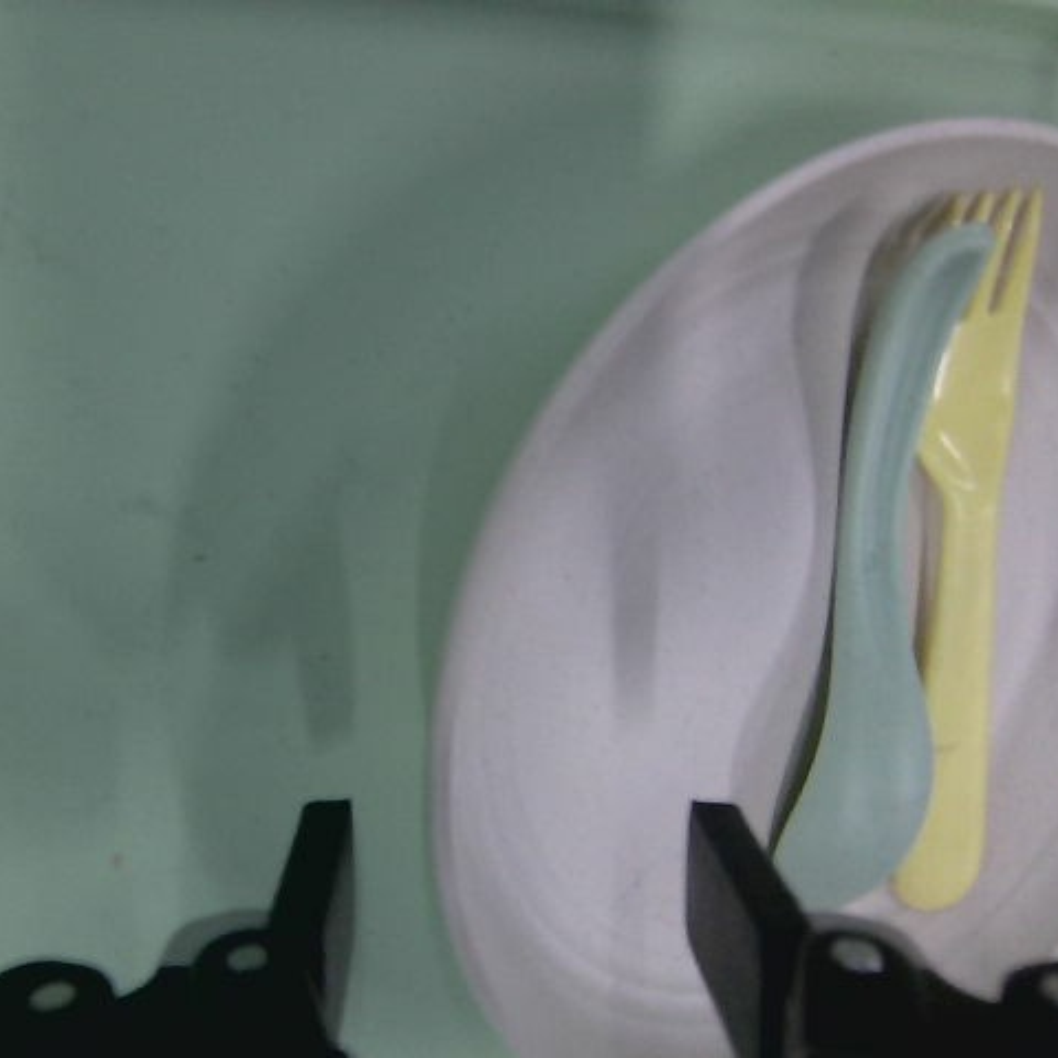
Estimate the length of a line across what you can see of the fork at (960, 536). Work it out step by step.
Physical span ≈ 15.3 cm
Endpoints: (927, 909), (992, 191)
Span in pixels = √((992 − 927)² + (909 − 191)²) = 721 px
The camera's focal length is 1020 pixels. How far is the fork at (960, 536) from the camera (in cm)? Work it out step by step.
Depth = focal length × physical span ÷ span in pixels = 1020 × 15.3 ÷ 721 = 21.6 cm
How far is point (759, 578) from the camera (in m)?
0.194
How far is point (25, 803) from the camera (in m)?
0.149
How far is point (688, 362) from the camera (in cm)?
17.2
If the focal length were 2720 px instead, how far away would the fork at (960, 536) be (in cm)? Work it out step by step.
Depth = focal length × physical span ÷ span in pixels = 2720 × 15.3 ÷ 721 = 57.7 cm
